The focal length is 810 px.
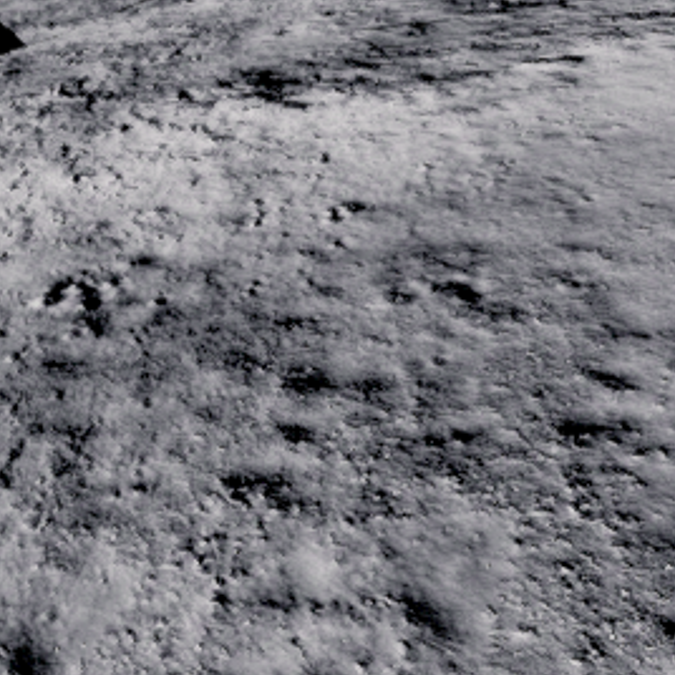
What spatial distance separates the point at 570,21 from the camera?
27.7 metres

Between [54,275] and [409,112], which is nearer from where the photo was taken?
[54,275]

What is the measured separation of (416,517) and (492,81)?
17.8 metres

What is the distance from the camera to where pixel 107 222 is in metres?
20.8

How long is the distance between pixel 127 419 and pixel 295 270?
15.2 feet

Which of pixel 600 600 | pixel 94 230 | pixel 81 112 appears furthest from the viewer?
pixel 81 112

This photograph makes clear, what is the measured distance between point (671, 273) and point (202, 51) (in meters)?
31.6

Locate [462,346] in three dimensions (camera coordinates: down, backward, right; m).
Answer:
(0.18, -11.42, 1.79)

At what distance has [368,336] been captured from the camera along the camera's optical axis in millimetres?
12412

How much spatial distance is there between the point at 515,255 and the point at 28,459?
806 centimetres

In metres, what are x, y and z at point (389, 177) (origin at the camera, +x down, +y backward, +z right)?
(-3.31, -18.63, 1.24)

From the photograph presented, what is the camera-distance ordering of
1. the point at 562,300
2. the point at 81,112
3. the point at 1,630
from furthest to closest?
the point at 81,112 > the point at 562,300 > the point at 1,630

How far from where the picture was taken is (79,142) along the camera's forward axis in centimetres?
2932

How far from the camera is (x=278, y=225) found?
17709mm

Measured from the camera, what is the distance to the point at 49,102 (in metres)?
36.9

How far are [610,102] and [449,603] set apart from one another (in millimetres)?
15414

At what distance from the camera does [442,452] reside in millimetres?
9374

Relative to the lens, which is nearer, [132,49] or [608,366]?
[608,366]

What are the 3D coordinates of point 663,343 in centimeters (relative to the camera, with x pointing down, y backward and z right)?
(9, -1013, 422)

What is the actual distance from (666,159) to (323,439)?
373 inches

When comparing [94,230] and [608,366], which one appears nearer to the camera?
[608,366]

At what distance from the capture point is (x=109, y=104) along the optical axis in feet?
111

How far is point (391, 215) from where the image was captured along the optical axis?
16589mm
